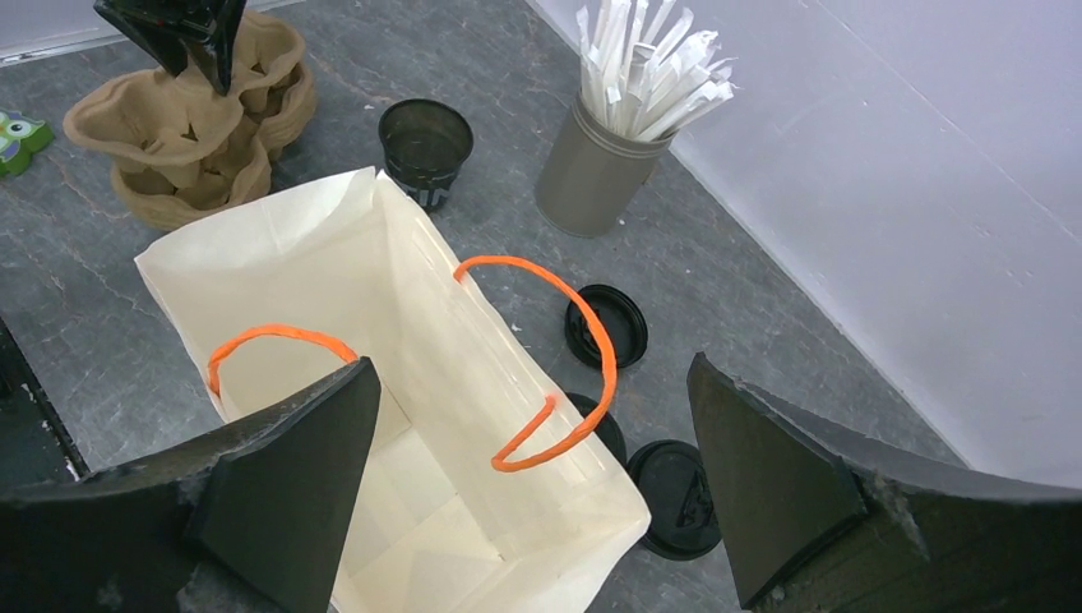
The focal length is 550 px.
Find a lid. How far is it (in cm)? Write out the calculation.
Position in the image: (666, 471)
Edge pixels: (657, 442), (687, 560)
Size in pixels = sqrt((687 - 657)**2 + (560 - 442)**2) = 122 px
Real size ~ 8.7 cm
Depth = focal length * real size / size in pixels = 550 * 8.7 / 122 = 39.2 cm
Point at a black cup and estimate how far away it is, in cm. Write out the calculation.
Position in the image: (426, 134)
Edge pixels: (388, 108), (456, 176)
Size in pixels = sqrt((456 - 388)**2 + (176 - 108)**2) = 96 px
Real size ~ 9.3 cm
Depth = focal length * real size / size in pixels = 550 * 9.3 / 96 = 53.3 cm
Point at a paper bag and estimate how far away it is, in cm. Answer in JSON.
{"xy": [324, 258], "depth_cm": 29.0}
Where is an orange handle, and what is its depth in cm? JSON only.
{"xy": [276, 328], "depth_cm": 19.4}
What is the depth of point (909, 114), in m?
0.55
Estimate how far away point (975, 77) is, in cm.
50.1
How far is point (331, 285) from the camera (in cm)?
31.0
